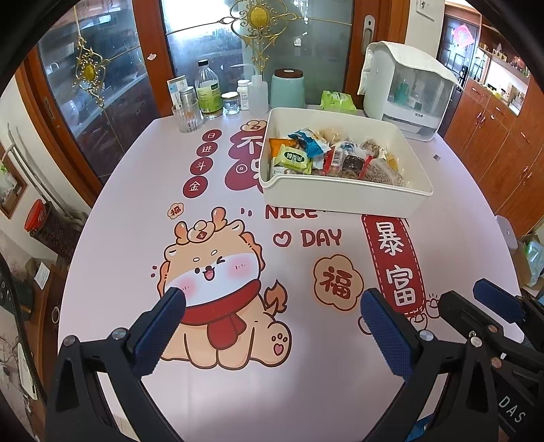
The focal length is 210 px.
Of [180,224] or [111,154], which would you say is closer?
[180,224]

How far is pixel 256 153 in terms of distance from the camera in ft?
1.528

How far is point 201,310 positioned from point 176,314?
204mm

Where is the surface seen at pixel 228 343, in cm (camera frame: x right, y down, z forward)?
(-5.7, 15.4, 25.3)

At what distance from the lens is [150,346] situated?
0.066 m

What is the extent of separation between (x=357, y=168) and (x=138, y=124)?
1910 mm

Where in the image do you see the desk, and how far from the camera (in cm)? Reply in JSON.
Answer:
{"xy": [238, 391], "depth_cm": 21.5}

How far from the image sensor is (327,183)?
0.301 m

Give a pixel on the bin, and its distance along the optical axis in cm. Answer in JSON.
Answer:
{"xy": [340, 199], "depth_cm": 33.2}

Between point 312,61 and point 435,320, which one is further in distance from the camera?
point 312,61

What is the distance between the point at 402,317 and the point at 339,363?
0.214 m

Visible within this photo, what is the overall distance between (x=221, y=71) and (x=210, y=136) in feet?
0.881

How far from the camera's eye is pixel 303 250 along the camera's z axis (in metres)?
0.329

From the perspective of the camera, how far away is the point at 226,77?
21.67 inches

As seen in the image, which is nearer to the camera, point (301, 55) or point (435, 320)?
point (435, 320)

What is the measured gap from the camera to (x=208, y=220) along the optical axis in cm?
36.4

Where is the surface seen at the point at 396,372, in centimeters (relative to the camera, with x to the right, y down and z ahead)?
(5.3, 5.9, 6.0)

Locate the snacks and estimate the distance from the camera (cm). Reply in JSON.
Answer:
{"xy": [336, 158], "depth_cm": 38.1}

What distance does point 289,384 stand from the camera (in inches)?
8.68

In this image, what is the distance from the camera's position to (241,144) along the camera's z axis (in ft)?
1.606
